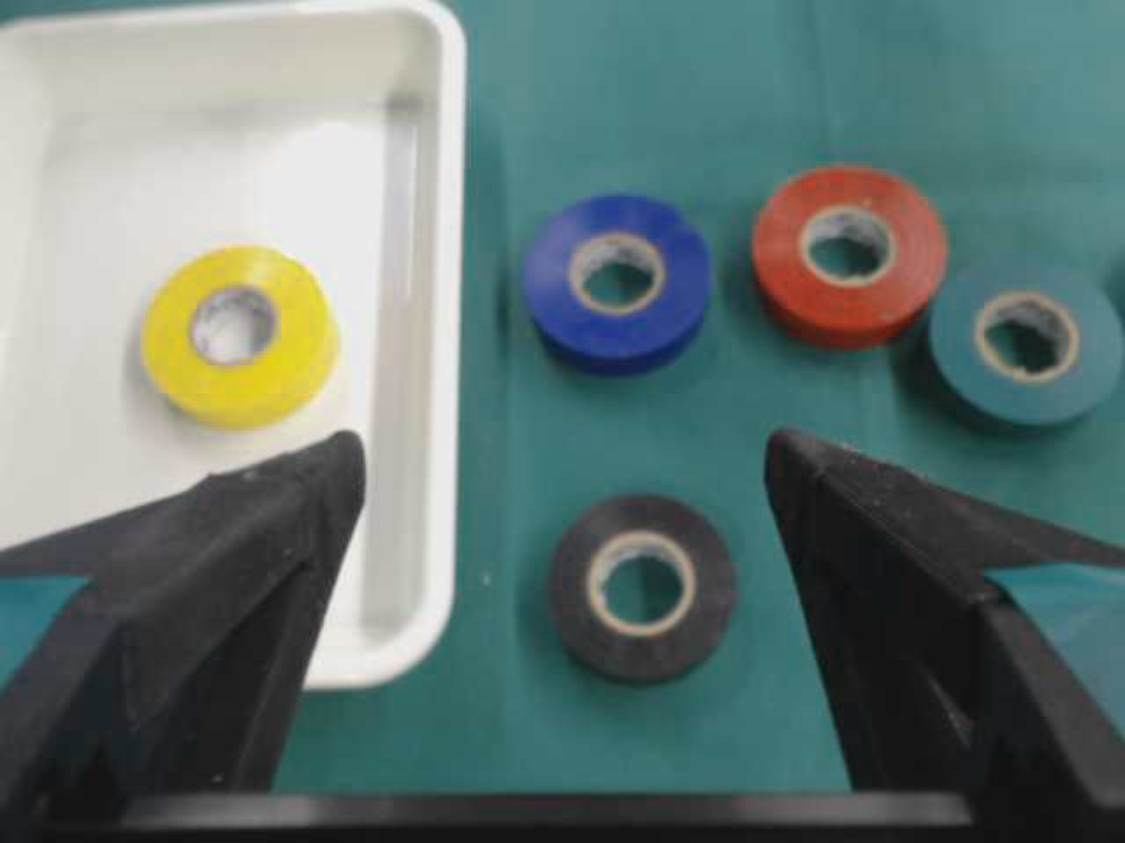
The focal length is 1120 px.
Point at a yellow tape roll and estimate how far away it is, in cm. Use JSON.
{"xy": [239, 343], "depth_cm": 44.8}
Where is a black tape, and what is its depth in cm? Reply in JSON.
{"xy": [619, 525], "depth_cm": 40.3}
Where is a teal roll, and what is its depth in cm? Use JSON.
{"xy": [1002, 306], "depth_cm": 42.6}
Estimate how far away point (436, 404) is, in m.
0.404
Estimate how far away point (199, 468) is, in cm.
44.2
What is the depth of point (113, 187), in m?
0.496
